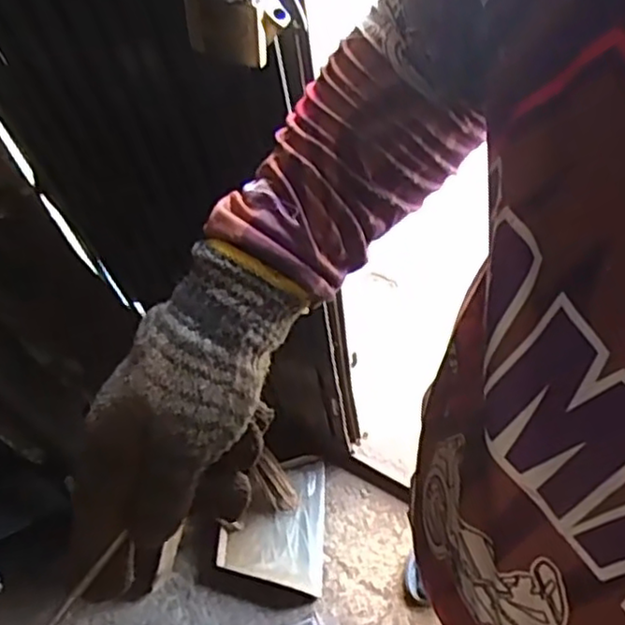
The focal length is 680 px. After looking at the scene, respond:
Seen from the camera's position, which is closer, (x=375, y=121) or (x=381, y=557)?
(x=375, y=121)

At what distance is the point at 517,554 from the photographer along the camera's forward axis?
0.282 m

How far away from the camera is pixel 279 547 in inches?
49.42

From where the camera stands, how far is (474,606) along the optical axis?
0.313 meters

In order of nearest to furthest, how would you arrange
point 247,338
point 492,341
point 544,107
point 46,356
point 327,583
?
1. point 544,107
2. point 492,341
3. point 247,338
4. point 46,356
5. point 327,583

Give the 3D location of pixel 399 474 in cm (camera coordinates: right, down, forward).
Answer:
(17.3, 31.8, 133.9)

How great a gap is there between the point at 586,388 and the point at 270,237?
0.177 m

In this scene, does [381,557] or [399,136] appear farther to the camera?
[381,557]

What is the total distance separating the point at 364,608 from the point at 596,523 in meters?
1.049

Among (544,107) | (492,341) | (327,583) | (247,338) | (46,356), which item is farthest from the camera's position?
(327,583)

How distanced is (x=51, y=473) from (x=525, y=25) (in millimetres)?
1312

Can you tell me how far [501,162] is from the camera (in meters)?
0.259

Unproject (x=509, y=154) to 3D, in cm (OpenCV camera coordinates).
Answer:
(7.4, -5.9, 24.8)

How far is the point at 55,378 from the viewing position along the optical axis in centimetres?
104.4

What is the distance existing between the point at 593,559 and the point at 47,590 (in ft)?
4.157

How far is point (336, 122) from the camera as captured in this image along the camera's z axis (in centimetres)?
36.2

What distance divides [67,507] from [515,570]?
1151 mm

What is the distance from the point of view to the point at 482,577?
302mm

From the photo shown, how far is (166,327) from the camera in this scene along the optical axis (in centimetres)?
34.9

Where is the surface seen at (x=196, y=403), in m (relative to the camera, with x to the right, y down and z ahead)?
(-0.056, 0.044, 0.335)

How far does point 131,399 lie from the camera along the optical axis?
1.121 ft

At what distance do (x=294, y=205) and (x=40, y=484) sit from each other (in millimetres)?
1122

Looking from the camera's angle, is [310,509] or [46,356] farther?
[310,509]
